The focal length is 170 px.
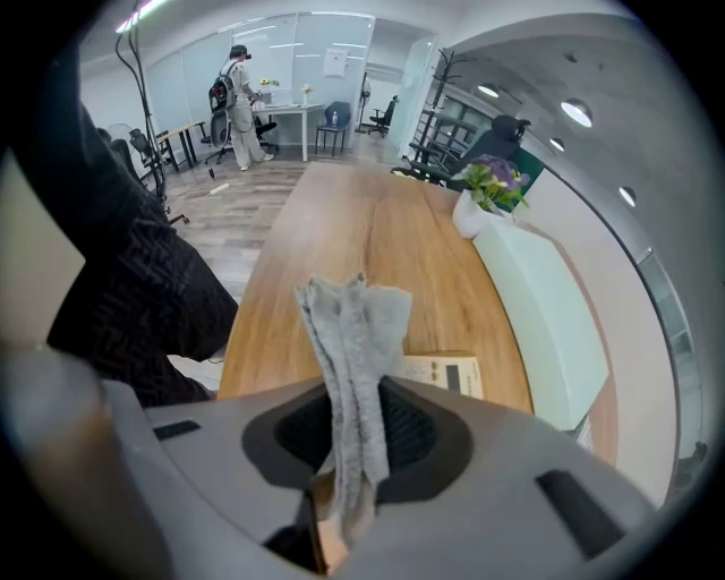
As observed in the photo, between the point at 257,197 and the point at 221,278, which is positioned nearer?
the point at 221,278

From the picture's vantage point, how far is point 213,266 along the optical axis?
3.169ft

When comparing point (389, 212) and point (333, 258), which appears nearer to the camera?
point (333, 258)

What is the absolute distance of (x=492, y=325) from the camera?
196 mm

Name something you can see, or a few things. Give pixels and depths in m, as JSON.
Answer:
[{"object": "cloth", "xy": [352, 341], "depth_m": 0.105}, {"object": "calculator", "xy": [448, 372], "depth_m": 0.149}]

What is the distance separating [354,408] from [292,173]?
7.653ft

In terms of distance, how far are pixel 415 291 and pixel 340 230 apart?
135 mm

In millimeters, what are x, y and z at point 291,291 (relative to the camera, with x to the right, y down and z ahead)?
(-79, 4, 180)

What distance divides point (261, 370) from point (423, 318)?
0.176 meters

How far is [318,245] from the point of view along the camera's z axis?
21.9cm

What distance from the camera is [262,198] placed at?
141.1 centimetres

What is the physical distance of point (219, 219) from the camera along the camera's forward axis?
1204 millimetres

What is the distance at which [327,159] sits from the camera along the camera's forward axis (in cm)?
214.3

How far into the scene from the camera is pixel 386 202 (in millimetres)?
297

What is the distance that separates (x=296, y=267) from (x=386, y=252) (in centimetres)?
12.0

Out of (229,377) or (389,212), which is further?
(389,212)

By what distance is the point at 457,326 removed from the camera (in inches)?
7.40

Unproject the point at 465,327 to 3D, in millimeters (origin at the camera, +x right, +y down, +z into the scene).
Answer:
(125, 49, 189)
